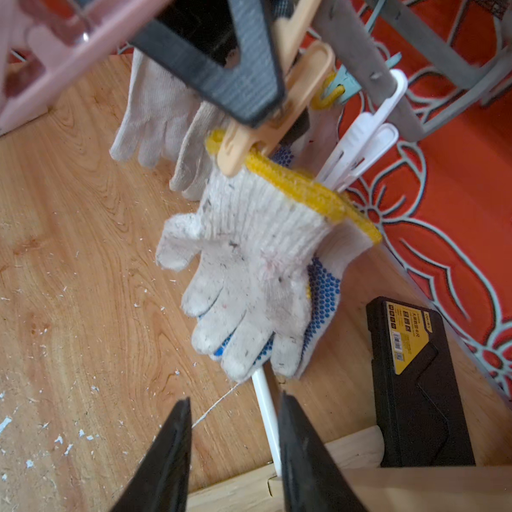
Camera frame vertical offset sign from the gripper axis for the glove at [262, 221]: up
gripper advance needed to reach the white clip: 10.1 centimeters
finger alignment to the white clip: right: 7.1 centimeters, then up: 7.0 centimeters
depth reading for the glove at [262, 221]: 11.8 centimeters
required lateral move for the glove at [262, 221]: right
